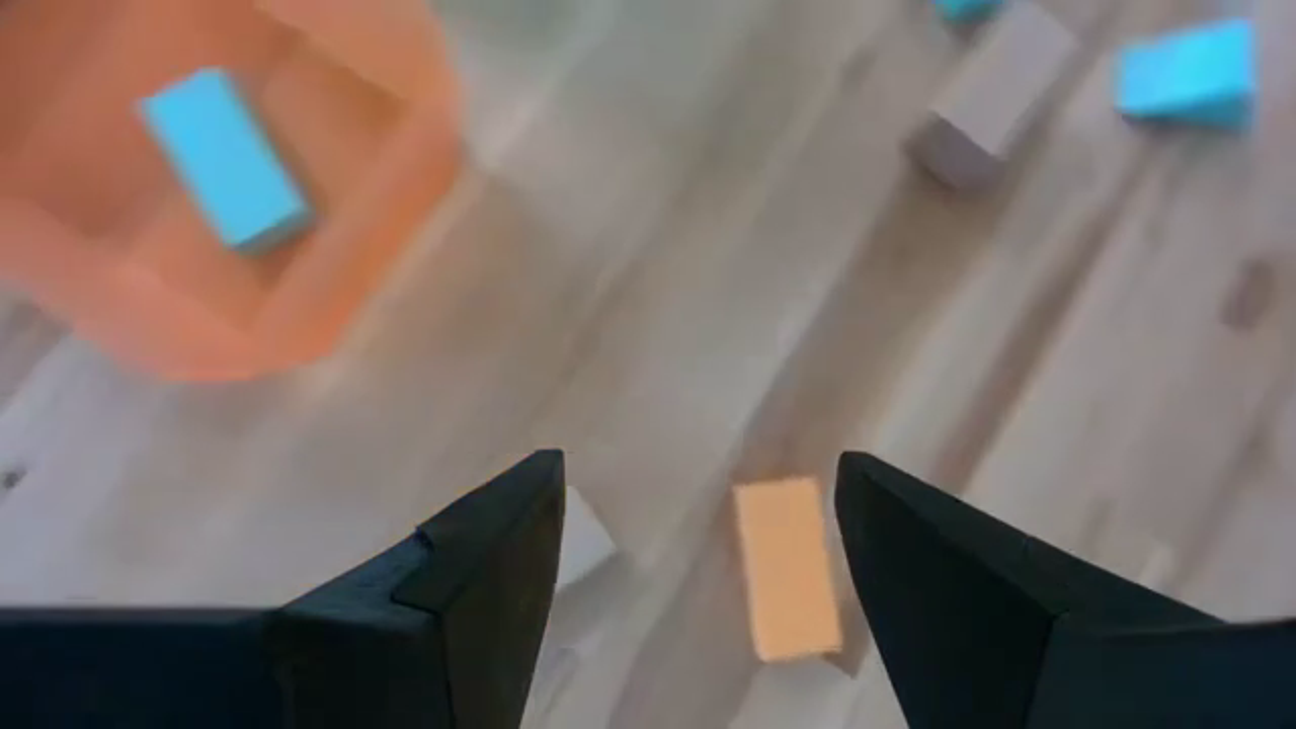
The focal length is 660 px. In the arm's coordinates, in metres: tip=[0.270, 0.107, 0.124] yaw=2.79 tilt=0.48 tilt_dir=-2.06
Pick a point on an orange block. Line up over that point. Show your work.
Orange block: at (780, 505)
Going straight down, the gripper lands at: (656, 467)
Offset right in the image ≈ 0.044 m
Offset up in the image ≈ -0.013 m
Image right, in the arm's axes = (cos(yaw), sin(yaw)) = (cos(2.79), sin(2.79)) = (-0.939, 0.344)
Image up, in the arm's axes = (-sin(yaw), cos(yaw)) = (-0.344, -0.939)
Move = offset right * image right + offset up * image up = 0.044 * (-0.939, 0.344) + (-0.013) * (-0.344, -0.939) = (-0.037, 0.027) m
New position = tip + move = (0.270, 0.107) + (-0.037, 0.027) = (0.233, 0.134) m
Length of the move = sqrt((-0.037)^2 + 0.027^2) = 0.046 m
Already lined up (within 0.02 m)? 0.046 >= 0.02, so no
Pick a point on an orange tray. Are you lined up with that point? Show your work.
Orange tray: at (199, 312)
Going straight down, the gripper lands at: (656, 467)
Offset right in the image ≈ -0.165 m
Offset up in the image ≈ 0.055 m
Image right, in the arm's axes = (cos(yaw), sin(yaw)) = (cos(2.79), sin(2.79)) = (-0.939, 0.344)
Image up, in the arm's axes = (-sin(yaw), cos(yaw)) = (-0.344, -0.939)
Move = offset right * image right + offset up * image up = -0.165 * (-0.939, 0.344) + 0.055 * (-0.344, -0.939) = (0.136, -0.108) m
New position = tip + move = (0.270, 0.107) + (0.136, -0.108) = (0.406, -0.001) m
Length of the move = sqrt(0.136^2 + (-0.108)^2) = 0.174 m
Lined up (within 0.02 m)? 0.174 >= 0.02, so no
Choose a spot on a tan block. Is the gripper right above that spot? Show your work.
Tan block: at (983, 114)
Going straight down, the gripper lands at: (656, 467)
Offset right in the image ≈ 0.118 m
Offset up in the image ≈ 0.128 m
Image right, in the arm's axes = (cos(yaw), sin(yaw)) = (cos(2.79), sin(2.79)) = (-0.939, 0.344)
Image up, in the arm's axes = (-sin(yaw), cos(yaw)) = (-0.344, -0.939)
Move = offset right * image right + offset up * image up = 0.118 * (-0.939, 0.344) + 0.128 * (-0.344, -0.939) = (-0.155, -0.080) m
New position = tip + move = (0.270, 0.107) + (-0.155, -0.080) = (0.115, 0.027) m
Length of the move = sqrt((-0.155)^2 + (-0.080)^2) = 0.174 m
Lined up (within 0.02 m)? 0.174 >= 0.02, so no
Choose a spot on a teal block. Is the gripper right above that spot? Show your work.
Teal block: at (246, 193)
Going straight down, the gripper lands at: (656, 467)
Offset right in the image ≈ -0.143 m
Offset up in the image ≈ 0.094 m
Image right, in the arm's axes = (cos(yaw), sin(yaw)) = (cos(2.79), sin(2.79)) = (-0.939, 0.344)
Image up, in the arm's axes = (-sin(yaw), cos(yaw)) = (-0.344, -0.939)
Move = offset right * image right + offset up * image up = -0.143 * (-0.939, 0.344) + 0.094 * (-0.344, -0.939) = (0.102, -0.137) m
New position = tip + move = (0.270, 0.107) + (0.102, -0.137) = (0.372, -0.030) m
Length of the move = sqrt(0.102^2 + (-0.137)^2) = 0.171 m
Lined up (within 0.02 m)? 0.171 >= 0.02, so no
